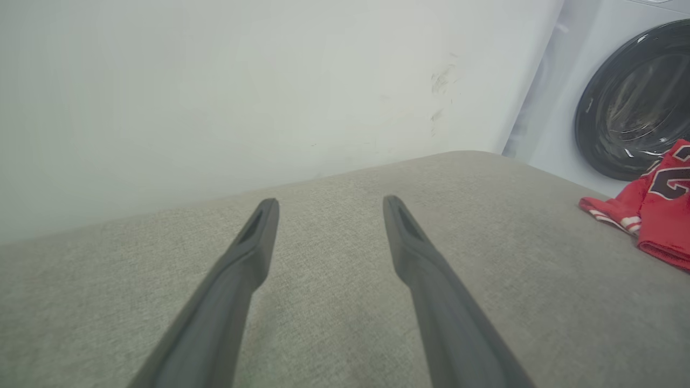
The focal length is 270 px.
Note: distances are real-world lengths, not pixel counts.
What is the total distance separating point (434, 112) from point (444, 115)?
1.83 inches

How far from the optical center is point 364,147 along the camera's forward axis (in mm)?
600

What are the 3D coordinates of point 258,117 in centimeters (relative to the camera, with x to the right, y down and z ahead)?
(-13.9, -11.1, 43.6)

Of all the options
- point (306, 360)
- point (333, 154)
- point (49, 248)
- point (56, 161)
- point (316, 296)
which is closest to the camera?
point (306, 360)

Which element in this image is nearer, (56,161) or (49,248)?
(49,248)

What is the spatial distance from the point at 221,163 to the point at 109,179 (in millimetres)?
147

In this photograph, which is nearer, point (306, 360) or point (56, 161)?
point (306, 360)

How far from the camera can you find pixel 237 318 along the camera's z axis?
0.07 metres

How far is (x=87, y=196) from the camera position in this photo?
34.5 centimetres

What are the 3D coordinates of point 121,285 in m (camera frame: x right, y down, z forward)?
(-0.139, 0.064, 0.160)

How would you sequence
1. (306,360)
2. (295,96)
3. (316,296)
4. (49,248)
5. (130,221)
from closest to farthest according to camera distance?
1. (306,360)
2. (316,296)
3. (49,248)
4. (130,221)
5. (295,96)

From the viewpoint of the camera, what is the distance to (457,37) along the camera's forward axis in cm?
62.2

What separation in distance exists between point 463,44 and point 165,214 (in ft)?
2.32

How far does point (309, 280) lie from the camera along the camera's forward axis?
17.6 centimetres

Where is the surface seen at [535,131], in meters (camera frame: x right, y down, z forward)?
(0.676, -0.185, 0.915)

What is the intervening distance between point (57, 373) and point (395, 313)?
0.560 feet

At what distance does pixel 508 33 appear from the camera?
707 millimetres

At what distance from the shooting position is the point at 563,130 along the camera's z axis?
2.853 ft

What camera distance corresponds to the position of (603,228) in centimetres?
28.7

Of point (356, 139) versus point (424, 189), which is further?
point (356, 139)

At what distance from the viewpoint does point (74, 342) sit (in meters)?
0.13

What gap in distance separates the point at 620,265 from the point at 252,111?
0.48m

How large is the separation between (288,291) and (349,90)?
432 mm
